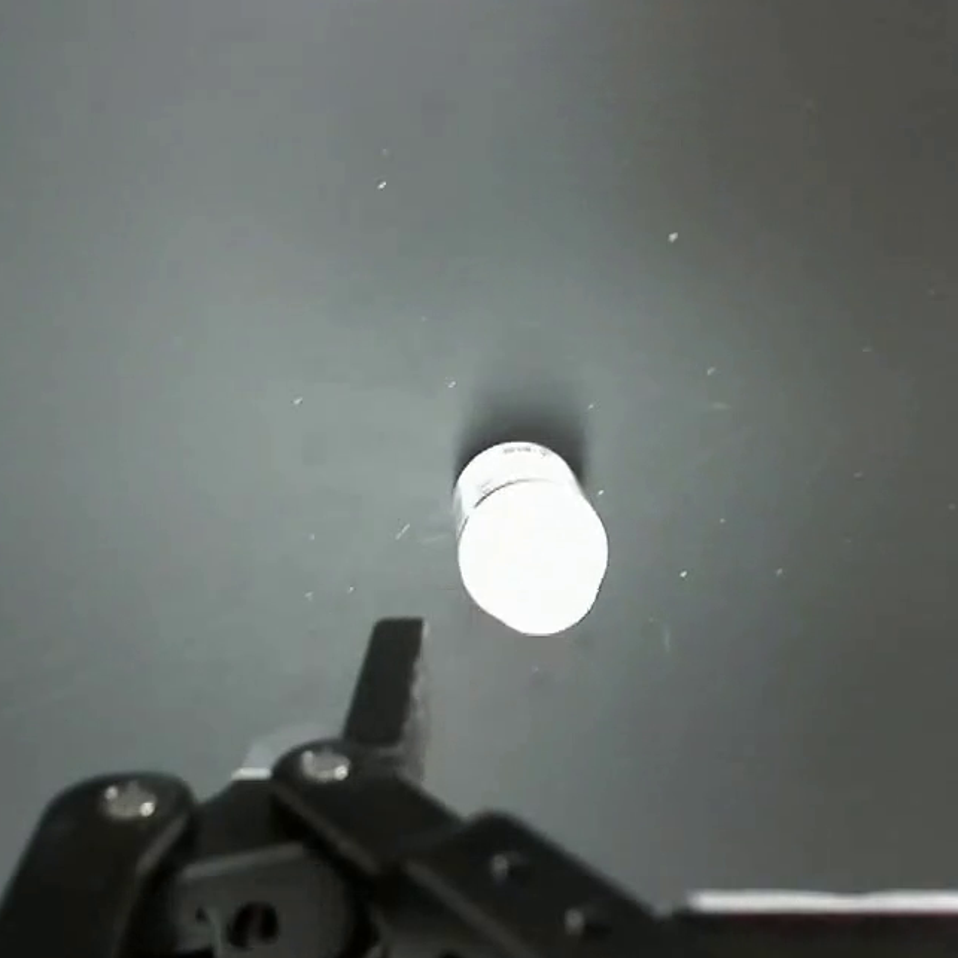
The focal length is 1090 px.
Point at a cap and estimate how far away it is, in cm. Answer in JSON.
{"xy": [535, 560], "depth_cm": 40.2}
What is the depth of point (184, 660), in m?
0.494
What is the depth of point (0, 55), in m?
0.409
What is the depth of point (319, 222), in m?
0.439
